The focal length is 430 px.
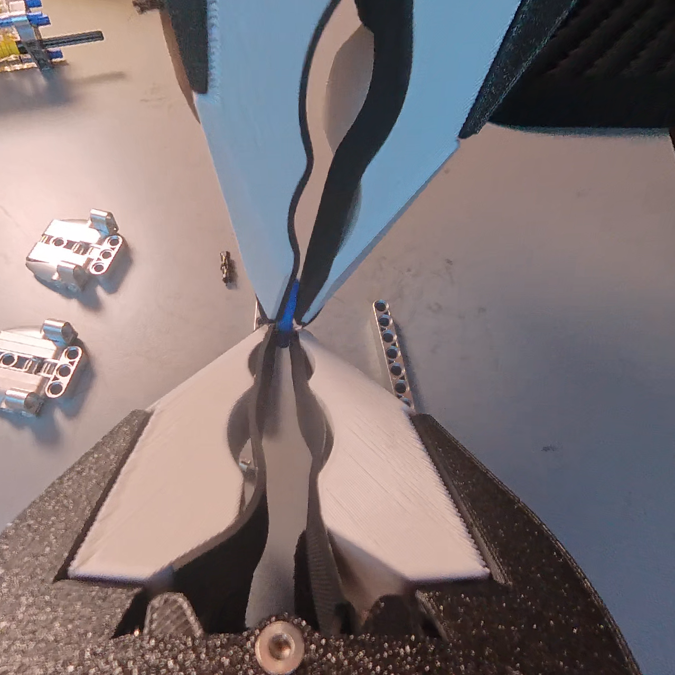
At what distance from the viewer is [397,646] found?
0.163 feet

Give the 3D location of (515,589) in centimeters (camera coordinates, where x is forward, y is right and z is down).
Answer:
(6.3, 2.6, 3.8)

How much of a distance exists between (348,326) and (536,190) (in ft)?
0.470

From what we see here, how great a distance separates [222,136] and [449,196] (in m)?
0.182

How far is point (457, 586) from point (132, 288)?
0.602ft

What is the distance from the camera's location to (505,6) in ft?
0.316

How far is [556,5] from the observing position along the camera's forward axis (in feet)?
0.327

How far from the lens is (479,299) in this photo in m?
0.217

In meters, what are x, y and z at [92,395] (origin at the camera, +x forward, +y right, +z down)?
(0.164, -0.102, 0.025)

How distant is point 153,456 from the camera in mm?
79

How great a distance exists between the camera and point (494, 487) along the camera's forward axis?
81 millimetres

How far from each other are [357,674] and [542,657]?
25 mm

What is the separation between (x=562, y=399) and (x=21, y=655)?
0.202 m

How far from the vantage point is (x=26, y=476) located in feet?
0.472

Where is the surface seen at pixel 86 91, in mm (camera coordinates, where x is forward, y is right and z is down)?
(259, -154, -148)

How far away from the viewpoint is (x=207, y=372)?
10.8 centimetres

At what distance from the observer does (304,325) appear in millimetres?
139
